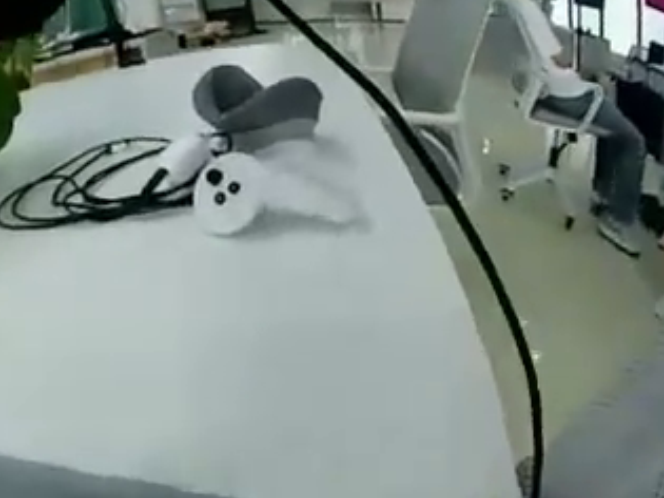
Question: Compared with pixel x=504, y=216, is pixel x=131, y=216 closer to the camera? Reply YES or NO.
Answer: YES.

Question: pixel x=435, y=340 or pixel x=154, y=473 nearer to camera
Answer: Pixel x=154, y=473.

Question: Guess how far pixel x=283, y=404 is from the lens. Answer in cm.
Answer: 21.7 centimeters.

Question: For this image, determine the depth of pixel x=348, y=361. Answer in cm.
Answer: 24.5 centimeters.

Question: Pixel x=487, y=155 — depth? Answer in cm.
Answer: 282.2 centimeters.

